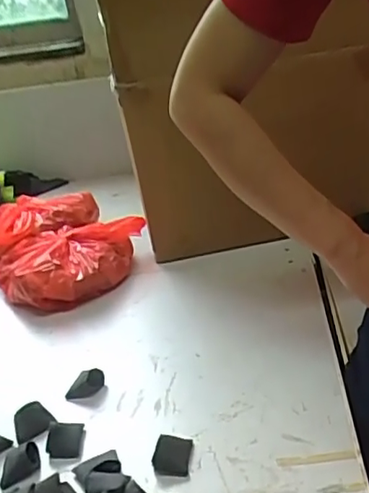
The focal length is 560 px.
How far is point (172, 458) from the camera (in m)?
0.55
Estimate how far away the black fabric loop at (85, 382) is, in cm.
68.1
